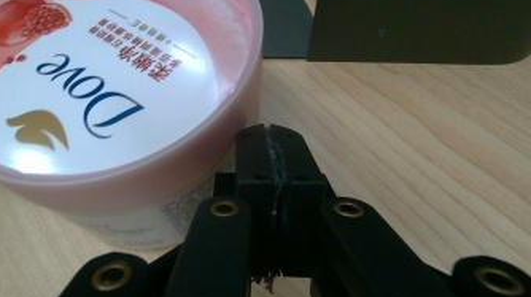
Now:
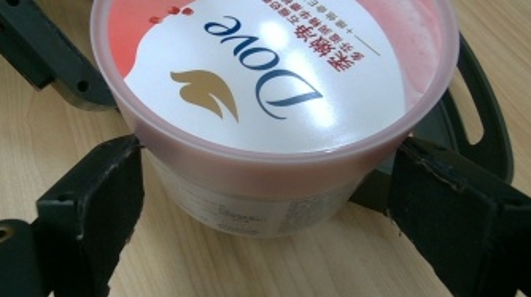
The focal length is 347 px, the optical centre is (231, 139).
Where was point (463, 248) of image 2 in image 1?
on the gripper
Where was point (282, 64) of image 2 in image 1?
moved
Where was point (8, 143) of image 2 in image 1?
hidden
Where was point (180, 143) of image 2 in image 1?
moved
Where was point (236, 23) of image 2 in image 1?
moved
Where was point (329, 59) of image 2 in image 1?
moved
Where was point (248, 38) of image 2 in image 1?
moved
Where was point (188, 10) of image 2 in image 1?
moved
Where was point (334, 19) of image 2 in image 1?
moved
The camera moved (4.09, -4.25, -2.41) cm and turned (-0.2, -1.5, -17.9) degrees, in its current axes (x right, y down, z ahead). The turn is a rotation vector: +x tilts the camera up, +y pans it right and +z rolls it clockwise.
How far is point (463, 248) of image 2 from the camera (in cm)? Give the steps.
In image 1: it moves with the camera, so can't triangulate
Depth ≈ 6.9 cm
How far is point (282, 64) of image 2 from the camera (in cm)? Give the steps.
In image 1: it moved, so can't triangulate
Depth ≈ 7.3 cm
